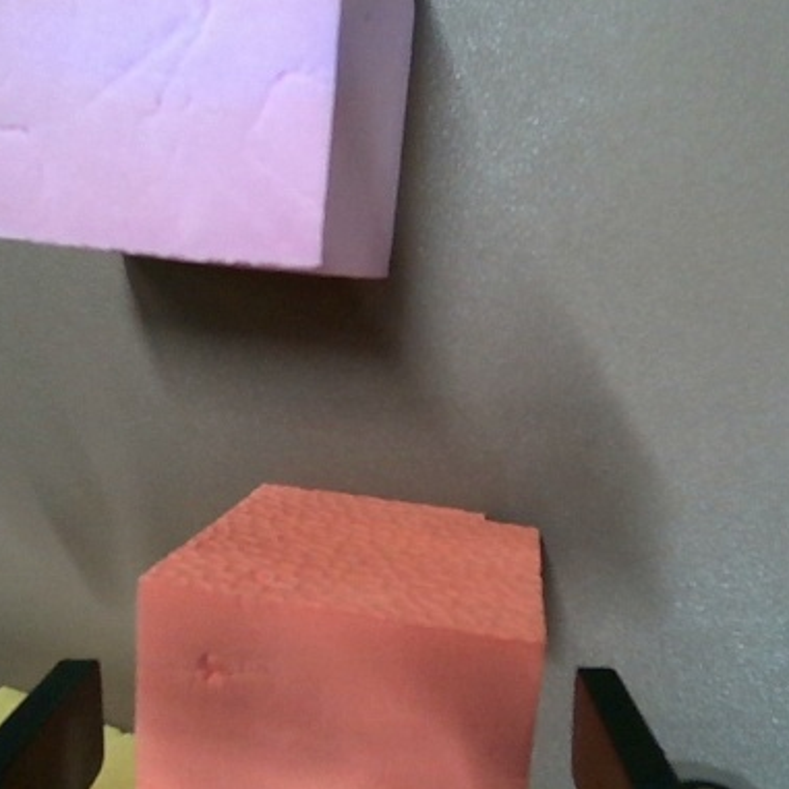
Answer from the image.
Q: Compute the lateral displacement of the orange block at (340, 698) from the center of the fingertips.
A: 3mm to the right
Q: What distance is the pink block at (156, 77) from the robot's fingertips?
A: ~122mm
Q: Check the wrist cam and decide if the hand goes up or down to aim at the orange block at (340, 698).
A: Up
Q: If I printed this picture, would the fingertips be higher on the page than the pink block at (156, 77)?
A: No
